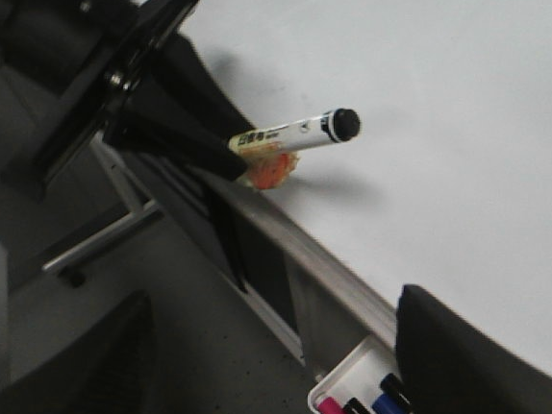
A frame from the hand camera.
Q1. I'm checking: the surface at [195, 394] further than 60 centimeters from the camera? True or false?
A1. true

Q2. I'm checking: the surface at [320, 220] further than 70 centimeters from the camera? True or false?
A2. false

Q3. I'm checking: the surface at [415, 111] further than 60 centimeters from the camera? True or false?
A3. false

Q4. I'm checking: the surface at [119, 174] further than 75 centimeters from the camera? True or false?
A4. true

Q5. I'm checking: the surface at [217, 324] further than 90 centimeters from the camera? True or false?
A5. true

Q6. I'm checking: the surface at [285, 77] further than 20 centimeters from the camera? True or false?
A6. true

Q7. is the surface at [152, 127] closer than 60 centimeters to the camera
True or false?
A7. true

